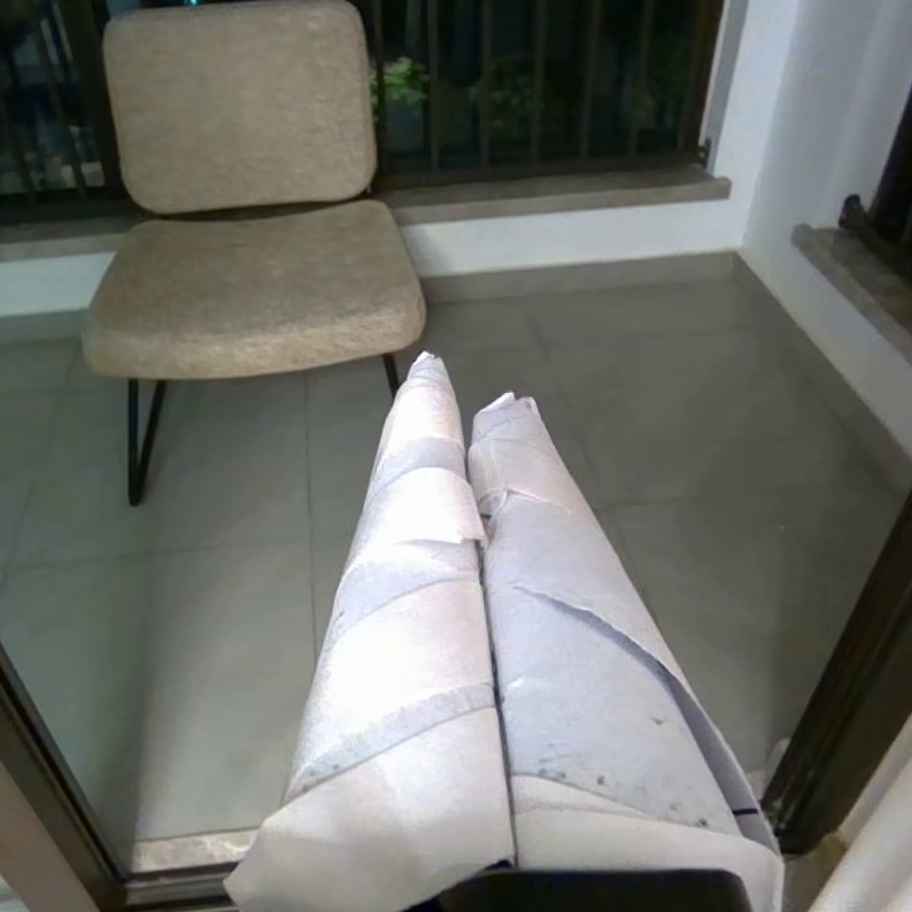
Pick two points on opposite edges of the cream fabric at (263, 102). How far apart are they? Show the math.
Physical span ≈ 51.5 cm
Edges: (114, 115), (368, 94)
Span in pixels = sqrt((368 - 114)^2 + (115 - 94)^2) = 255 px
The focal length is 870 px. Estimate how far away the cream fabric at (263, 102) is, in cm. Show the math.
Distance from the camera = focal length * physical span / span in pixels = 870 * 51.5 / 255 = 175.7 cm
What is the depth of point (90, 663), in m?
1.51
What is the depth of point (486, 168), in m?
2.16
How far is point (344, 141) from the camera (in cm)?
180.8
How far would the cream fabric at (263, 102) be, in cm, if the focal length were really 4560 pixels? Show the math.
Distance from the camera = focal length * physical span / span in pixels = 4560 * 51.5 / 255 = 920.9 cm
